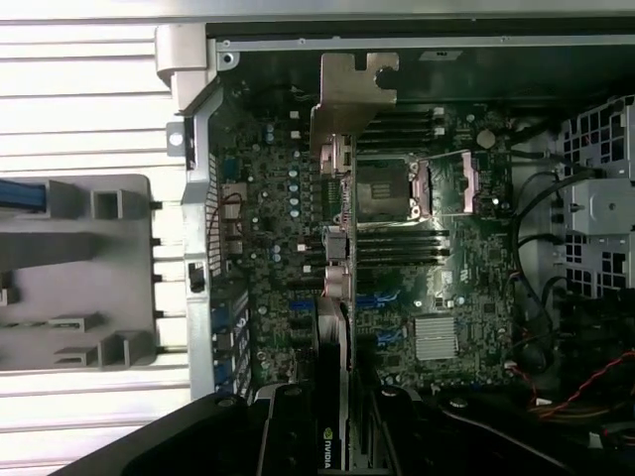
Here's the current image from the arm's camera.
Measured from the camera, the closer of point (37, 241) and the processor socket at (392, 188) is point (37, 241).
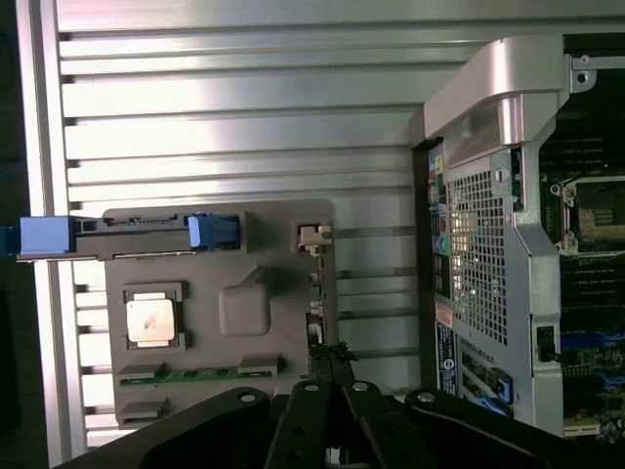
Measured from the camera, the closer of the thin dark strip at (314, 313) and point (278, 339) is the thin dark strip at (314, 313).
